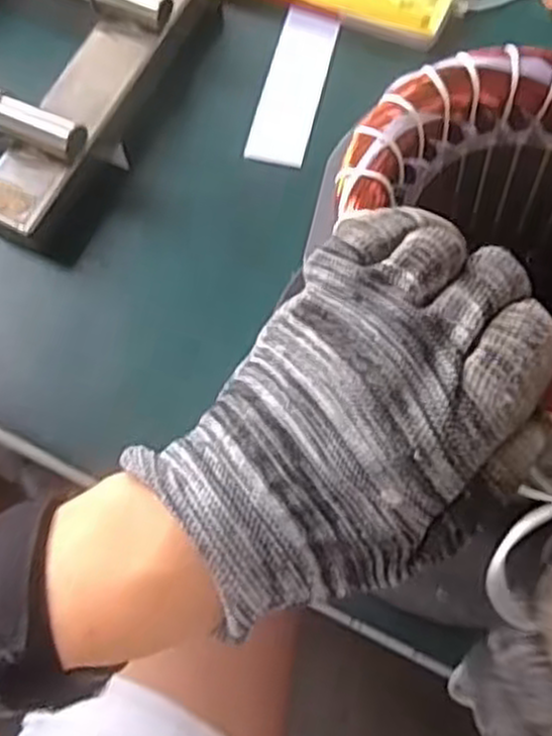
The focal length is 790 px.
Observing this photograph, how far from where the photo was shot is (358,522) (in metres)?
0.22

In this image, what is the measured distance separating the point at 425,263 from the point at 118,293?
225 millimetres

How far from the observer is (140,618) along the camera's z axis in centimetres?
23.5

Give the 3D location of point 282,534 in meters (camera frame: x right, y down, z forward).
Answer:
(0.002, 0.044, 0.226)

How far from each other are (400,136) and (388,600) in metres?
0.19

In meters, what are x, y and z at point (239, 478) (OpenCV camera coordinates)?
(-0.010, 0.029, 0.229)

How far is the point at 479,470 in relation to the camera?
0.733 ft

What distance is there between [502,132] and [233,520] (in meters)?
0.17

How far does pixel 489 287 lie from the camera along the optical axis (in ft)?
0.72

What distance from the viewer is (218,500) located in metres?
0.23

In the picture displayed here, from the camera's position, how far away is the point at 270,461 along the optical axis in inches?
8.90

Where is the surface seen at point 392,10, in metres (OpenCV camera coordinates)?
(0.067, -0.208, 0.436)

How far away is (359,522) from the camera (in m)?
0.22

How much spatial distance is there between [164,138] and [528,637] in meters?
0.32

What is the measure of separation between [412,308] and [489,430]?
38mm

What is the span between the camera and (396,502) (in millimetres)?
217

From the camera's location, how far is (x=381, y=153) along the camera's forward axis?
25.4 centimetres

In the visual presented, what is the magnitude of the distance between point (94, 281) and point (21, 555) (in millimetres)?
194
